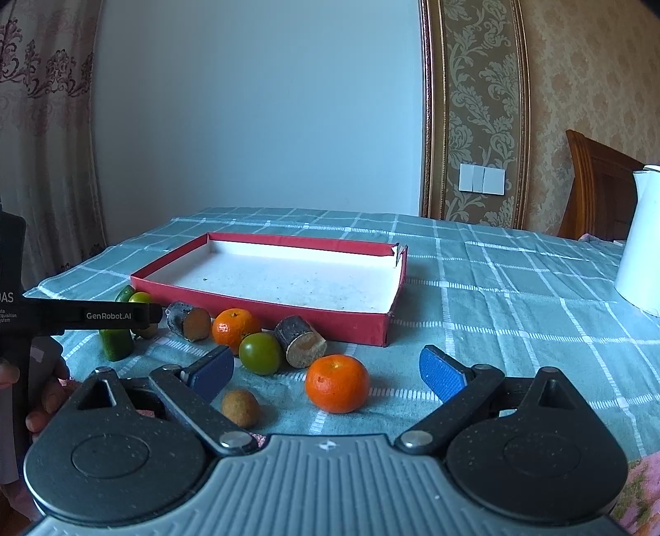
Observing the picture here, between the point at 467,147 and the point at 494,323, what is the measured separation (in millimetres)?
755

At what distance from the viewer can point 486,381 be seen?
78 mm

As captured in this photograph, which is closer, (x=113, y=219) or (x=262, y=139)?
(x=262, y=139)

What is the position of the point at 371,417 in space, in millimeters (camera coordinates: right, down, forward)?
(31, 98, 197)

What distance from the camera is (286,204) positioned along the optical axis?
100.3 centimetres

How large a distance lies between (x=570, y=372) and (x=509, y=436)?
0.839ft

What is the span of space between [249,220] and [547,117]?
111.0 cm

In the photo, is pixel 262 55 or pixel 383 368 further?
pixel 262 55

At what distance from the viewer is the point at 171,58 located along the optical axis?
0.800 meters

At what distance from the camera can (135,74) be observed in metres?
0.805

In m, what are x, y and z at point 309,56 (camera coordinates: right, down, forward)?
(-0.057, -0.700, 0.805)

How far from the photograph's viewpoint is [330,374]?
0.197 meters

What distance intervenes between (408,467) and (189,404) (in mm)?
54

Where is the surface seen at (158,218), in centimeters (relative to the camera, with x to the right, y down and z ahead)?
(-63.7, -21.5, 102.9)

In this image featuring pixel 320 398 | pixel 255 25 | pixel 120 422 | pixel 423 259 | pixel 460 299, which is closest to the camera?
pixel 120 422

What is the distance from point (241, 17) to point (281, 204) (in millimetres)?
710

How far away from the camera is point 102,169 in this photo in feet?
3.056

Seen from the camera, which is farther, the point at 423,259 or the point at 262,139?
the point at 262,139

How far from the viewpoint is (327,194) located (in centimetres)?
98.4

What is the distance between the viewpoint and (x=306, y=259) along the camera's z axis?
1.491 feet

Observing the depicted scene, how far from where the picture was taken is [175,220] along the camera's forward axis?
2.412ft

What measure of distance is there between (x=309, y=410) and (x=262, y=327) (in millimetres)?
111

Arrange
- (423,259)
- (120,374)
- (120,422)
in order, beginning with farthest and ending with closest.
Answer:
(423,259) → (120,374) → (120,422)
